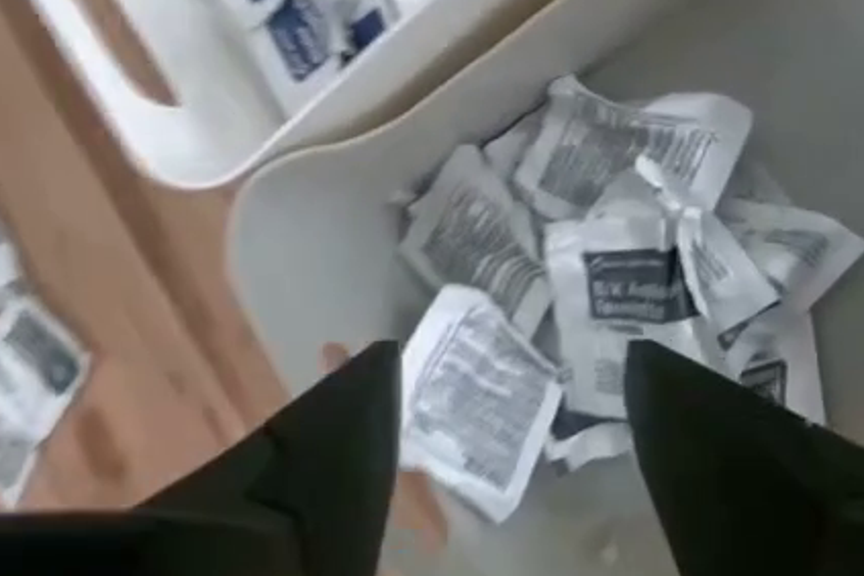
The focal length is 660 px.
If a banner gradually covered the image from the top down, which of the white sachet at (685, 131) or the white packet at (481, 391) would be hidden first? The white sachet
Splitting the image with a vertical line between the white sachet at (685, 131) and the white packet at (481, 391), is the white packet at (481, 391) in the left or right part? Left
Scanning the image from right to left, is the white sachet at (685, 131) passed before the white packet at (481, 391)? Yes
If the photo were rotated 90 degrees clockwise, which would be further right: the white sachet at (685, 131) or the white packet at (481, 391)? The white sachet
